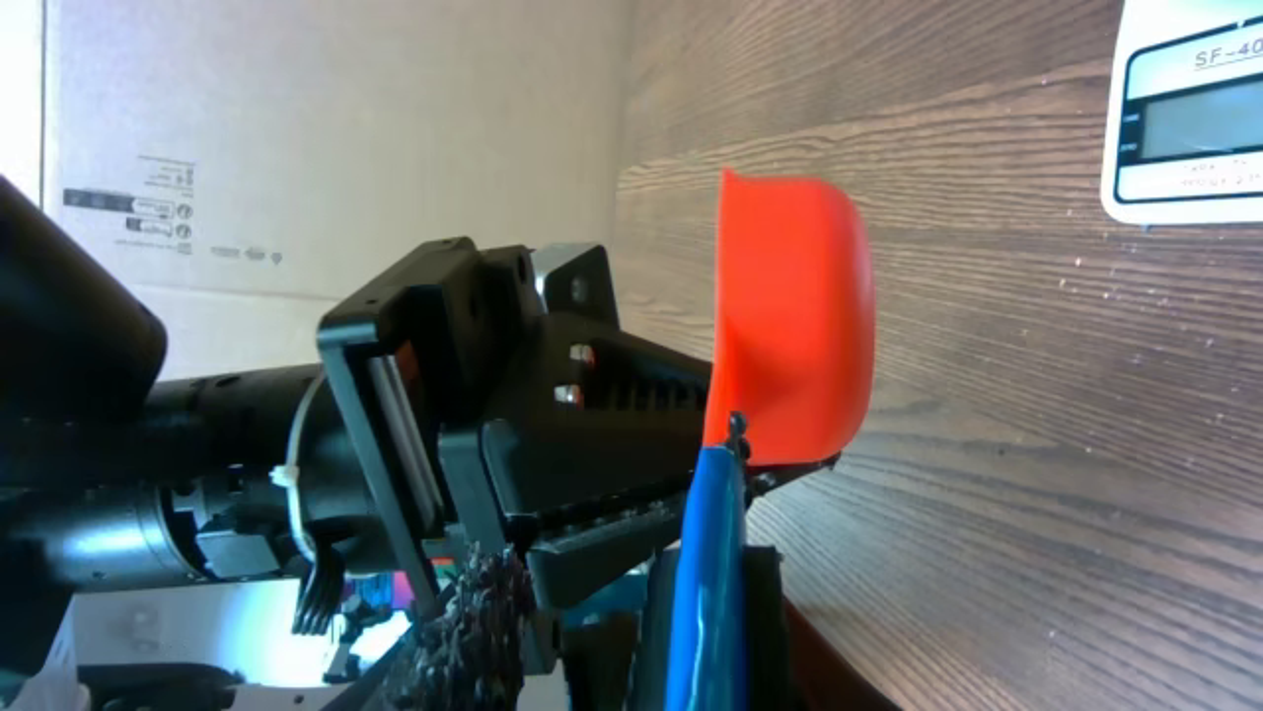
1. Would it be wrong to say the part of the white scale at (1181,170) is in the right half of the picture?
no
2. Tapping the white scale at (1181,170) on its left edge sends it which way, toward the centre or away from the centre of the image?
away from the centre
